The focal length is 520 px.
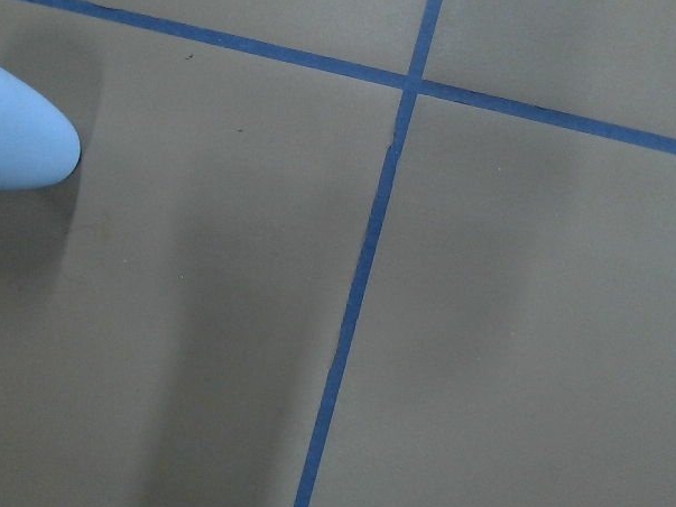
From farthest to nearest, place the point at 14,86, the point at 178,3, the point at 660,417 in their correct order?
1. the point at 178,3
2. the point at 660,417
3. the point at 14,86

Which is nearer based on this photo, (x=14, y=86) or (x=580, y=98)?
(x=14, y=86)

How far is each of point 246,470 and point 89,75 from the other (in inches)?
11.96

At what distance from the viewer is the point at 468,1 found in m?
0.357

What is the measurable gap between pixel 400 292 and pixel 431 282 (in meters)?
0.022

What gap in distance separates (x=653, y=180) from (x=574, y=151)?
55 mm

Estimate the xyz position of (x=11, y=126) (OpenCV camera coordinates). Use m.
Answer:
(-0.181, -0.071, 0.287)

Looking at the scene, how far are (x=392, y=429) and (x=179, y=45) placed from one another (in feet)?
1.015

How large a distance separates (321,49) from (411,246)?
0.152 m

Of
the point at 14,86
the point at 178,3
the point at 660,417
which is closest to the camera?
the point at 14,86

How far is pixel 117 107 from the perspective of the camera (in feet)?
1.223

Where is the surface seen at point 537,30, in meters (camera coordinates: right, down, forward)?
(0.137, -0.153, 0.354)

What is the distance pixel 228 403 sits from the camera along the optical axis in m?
0.365

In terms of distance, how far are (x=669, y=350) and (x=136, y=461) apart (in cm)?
37.5

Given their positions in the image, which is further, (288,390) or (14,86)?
(288,390)

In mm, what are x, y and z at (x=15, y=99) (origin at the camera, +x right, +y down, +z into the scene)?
(-182, -87, 291)

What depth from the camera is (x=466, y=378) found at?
354 millimetres

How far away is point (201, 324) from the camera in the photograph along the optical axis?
0.367 meters

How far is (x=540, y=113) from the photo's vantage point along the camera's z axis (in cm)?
35.3

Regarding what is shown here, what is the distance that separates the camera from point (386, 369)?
0.358m

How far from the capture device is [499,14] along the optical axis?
0.356 meters

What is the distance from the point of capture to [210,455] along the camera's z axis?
1.199ft
